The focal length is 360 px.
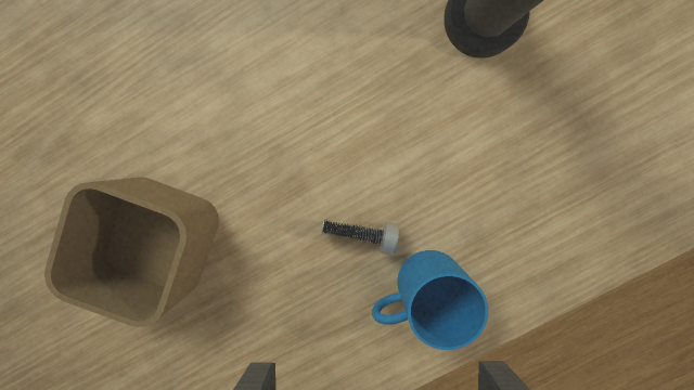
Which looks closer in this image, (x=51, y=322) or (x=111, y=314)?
(x=111, y=314)

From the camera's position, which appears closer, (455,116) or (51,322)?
(455,116)

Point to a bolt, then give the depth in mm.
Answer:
(367, 233), 416 mm

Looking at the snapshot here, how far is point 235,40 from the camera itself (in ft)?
1.380

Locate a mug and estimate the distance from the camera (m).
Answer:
[437, 302], 0.447 m

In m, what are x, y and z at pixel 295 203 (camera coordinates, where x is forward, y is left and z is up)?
(0.440, 0.063, -0.010)

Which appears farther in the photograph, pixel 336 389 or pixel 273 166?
pixel 336 389

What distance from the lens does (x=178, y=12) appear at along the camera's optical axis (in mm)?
418

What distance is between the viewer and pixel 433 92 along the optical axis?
0.422 m

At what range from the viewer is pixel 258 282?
45.3 centimetres

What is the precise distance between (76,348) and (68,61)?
1.187 ft

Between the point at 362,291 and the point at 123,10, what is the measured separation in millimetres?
441

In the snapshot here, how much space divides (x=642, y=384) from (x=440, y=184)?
1677 millimetres

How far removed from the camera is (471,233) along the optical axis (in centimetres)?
44.0

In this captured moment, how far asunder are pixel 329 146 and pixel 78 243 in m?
0.295

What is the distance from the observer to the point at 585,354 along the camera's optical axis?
1.445 m

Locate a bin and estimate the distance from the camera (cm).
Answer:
(129,248), 44.8 cm

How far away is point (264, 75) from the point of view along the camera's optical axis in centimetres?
42.4

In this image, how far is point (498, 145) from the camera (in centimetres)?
42.8

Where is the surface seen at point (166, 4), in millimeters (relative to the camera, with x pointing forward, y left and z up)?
(418, 210, 221)
